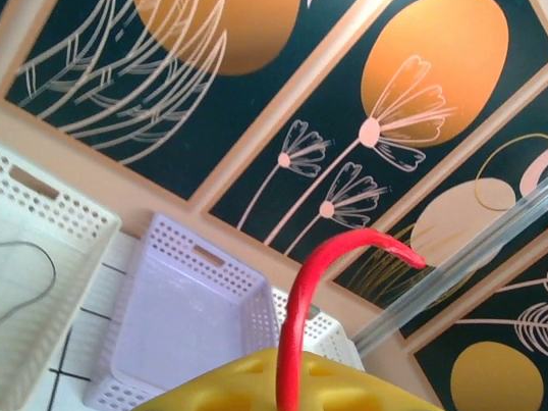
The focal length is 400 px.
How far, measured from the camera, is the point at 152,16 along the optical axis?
550 millimetres

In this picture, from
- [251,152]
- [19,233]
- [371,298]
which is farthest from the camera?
[371,298]

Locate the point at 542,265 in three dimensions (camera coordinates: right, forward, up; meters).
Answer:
(0.566, 0.832, -0.127)

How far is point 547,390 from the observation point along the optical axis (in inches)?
28.51

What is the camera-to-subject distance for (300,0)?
1.894ft

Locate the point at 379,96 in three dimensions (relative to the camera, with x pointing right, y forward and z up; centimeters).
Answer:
(17.8, 68.5, 18.3)

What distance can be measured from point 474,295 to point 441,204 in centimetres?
24.0

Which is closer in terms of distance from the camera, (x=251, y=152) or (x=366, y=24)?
(x=366, y=24)

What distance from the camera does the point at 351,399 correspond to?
7.0 centimetres

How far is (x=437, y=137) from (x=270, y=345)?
0.485 meters

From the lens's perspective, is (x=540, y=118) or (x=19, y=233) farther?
(x=540, y=118)

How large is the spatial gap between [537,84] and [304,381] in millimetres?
852

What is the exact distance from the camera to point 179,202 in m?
0.720

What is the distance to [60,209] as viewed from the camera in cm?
58.3

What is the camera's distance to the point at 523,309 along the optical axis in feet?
2.688

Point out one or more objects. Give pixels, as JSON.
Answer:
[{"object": "red cable", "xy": [305, 293]}]

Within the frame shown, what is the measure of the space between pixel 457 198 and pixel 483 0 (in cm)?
38.3

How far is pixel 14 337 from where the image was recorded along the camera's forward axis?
1.458ft
